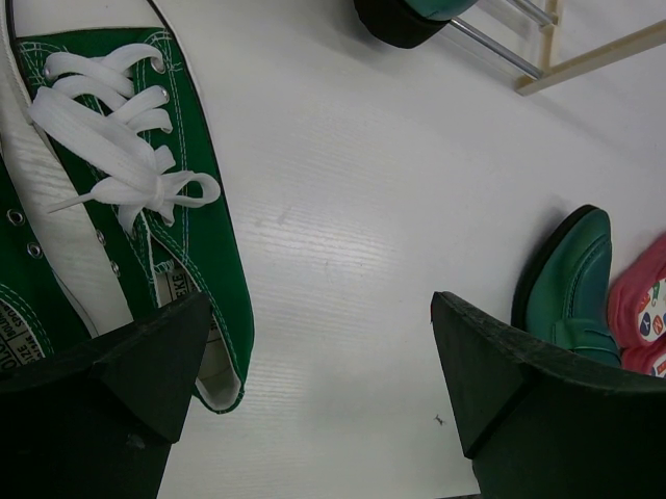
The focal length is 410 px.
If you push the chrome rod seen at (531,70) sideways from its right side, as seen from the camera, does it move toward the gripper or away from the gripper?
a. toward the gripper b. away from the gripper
a
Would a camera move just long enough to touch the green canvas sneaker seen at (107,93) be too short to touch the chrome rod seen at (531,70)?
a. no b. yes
b
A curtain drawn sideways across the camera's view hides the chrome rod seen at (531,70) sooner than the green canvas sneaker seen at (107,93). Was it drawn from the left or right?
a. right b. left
a
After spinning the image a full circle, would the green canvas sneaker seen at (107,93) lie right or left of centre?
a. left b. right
a
